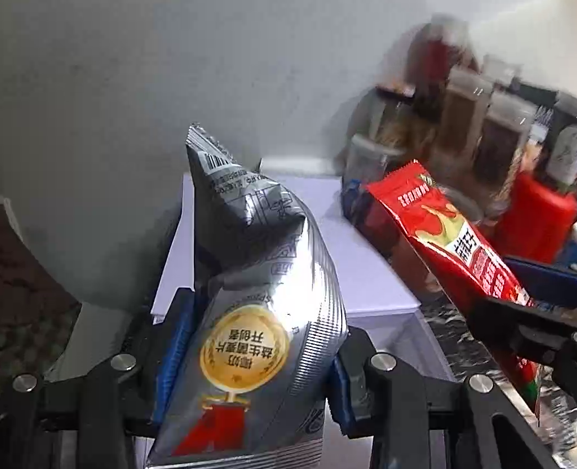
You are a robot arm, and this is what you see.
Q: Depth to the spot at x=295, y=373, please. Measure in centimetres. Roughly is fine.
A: Maybe 8 cm.
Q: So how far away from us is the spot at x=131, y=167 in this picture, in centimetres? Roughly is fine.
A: Looks like 52 cm.
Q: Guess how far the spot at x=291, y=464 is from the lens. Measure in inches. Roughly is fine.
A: 3 in.
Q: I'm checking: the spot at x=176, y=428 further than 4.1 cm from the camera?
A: Yes
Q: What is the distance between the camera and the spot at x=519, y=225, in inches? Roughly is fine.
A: Around 14 in.
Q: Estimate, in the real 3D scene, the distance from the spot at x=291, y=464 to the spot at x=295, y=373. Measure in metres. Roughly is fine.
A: 0.04 m or so.
